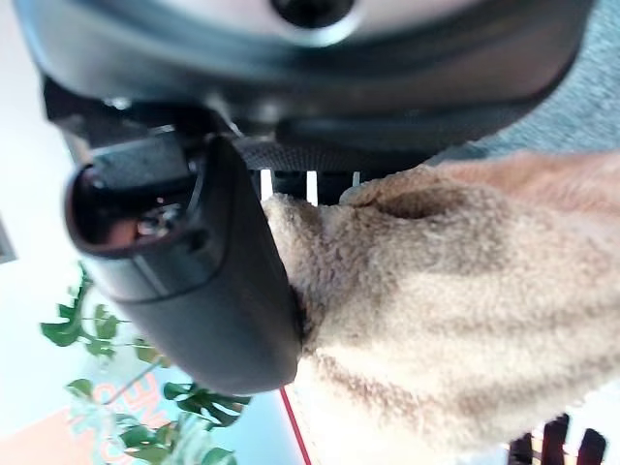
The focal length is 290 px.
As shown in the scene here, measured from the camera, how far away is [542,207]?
8.2cm

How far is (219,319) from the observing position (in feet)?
0.224

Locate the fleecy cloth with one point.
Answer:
[456,301]

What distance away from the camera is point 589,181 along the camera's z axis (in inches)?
3.92

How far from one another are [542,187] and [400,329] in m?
0.076

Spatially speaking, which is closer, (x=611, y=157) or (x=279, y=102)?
(x=279, y=102)

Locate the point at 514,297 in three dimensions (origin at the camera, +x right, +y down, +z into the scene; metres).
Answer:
(0.058, 0.016, 0.081)

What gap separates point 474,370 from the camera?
84 millimetres

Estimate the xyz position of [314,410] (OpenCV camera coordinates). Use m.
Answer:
(0.002, 0.055, 0.095)

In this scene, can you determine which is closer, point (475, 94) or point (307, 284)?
point (475, 94)

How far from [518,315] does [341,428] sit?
64mm

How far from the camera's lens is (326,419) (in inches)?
3.74

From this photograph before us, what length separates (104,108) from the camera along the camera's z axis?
0.172 feet

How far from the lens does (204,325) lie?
68 mm

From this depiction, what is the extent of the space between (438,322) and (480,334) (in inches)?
0.48

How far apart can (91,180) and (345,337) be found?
7.3 centimetres

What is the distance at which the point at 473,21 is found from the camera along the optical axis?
0.128 ft

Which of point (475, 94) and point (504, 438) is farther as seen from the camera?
point (504, 438)
